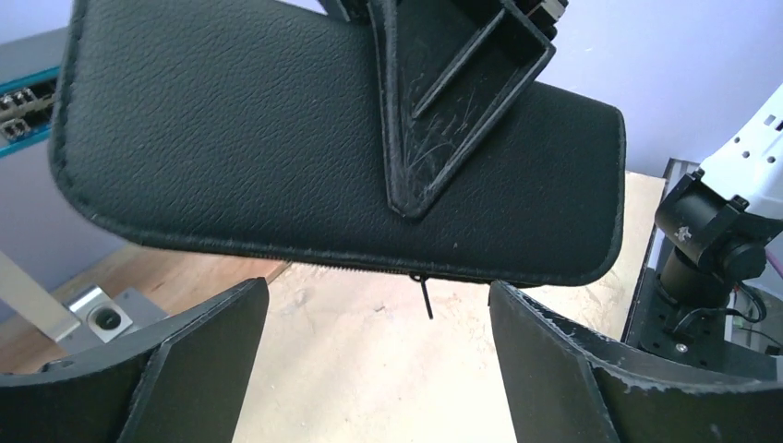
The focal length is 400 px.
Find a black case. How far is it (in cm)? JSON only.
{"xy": [216, 147], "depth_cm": 12.6}
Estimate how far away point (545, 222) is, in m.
0.162
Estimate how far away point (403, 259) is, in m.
0.145
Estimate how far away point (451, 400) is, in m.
0.394
